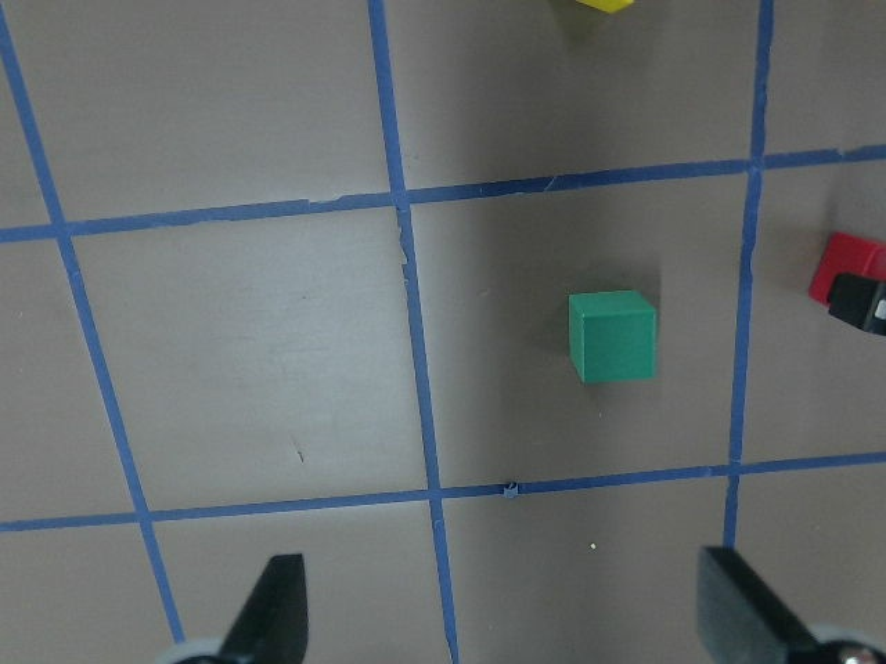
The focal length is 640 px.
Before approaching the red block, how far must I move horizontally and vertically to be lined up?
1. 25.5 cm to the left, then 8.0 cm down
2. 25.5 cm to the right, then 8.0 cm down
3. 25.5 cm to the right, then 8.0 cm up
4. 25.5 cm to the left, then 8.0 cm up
3
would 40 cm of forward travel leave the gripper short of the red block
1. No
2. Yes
1
